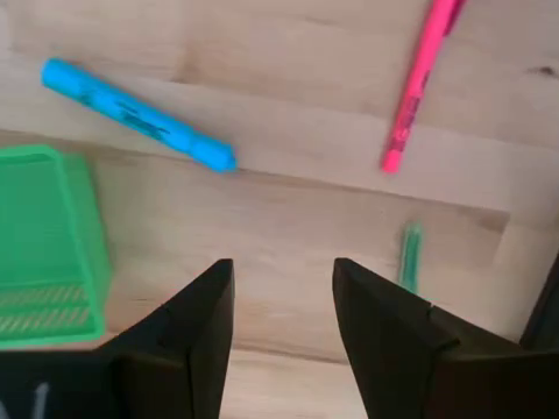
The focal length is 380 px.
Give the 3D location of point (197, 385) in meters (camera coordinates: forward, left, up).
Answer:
(0.063, 0.014, -0.030)

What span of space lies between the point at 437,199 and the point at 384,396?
207 millimetres

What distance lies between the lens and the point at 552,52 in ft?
0.78

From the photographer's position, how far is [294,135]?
0.24m

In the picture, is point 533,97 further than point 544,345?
No

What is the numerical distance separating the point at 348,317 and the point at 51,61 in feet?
0.71

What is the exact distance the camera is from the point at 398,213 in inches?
10.30

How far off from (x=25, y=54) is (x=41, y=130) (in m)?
0.05

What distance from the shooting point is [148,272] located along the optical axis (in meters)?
0.26

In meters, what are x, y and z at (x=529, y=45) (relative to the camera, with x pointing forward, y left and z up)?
(0.237, -0.150, 0.098)

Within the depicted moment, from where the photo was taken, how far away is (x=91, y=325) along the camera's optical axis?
0.692 feet

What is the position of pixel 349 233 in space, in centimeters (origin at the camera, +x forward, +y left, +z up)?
(26.4, -4.8, -1.6)

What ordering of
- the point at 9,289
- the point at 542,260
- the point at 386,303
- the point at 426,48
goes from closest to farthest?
the point at 386,303 < the point at 426,48 < the point at 9,289 < the point at 542,260

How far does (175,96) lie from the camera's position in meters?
0.23

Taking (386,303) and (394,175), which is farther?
(394,175)

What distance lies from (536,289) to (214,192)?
9.51 inches

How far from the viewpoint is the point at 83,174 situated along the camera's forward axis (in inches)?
8.84

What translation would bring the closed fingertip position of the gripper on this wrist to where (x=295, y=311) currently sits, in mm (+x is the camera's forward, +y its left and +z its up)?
(168, -9, -55)

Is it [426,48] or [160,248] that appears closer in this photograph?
[426,48]

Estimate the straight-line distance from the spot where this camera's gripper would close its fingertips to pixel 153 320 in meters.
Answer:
0.05

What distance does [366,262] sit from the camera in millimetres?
270

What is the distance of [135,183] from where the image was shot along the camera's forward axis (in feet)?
0.80

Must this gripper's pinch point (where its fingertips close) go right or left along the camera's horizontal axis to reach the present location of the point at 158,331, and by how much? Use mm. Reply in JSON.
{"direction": "left", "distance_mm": 23}

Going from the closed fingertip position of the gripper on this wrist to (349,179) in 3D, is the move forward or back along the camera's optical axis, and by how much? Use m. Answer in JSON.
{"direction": "forward", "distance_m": 0.143}

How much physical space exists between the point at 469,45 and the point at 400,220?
11.4cm

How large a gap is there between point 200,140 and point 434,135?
0.15 m

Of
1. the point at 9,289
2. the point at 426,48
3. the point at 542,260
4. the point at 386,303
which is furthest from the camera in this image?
the point at 542,260
